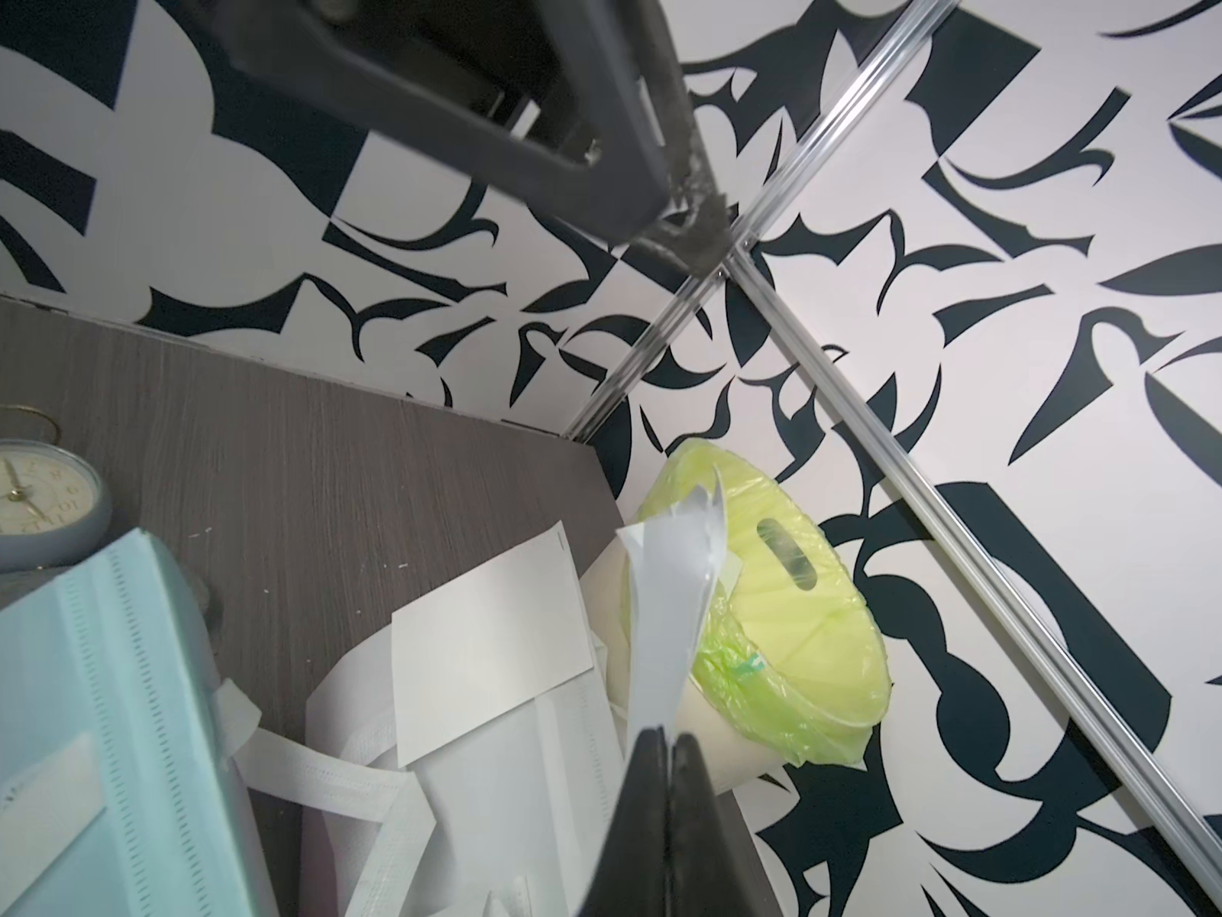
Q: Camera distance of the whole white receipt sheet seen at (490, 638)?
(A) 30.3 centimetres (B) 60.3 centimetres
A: A
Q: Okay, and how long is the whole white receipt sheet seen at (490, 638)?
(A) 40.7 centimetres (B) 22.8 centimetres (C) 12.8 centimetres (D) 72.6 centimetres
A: C
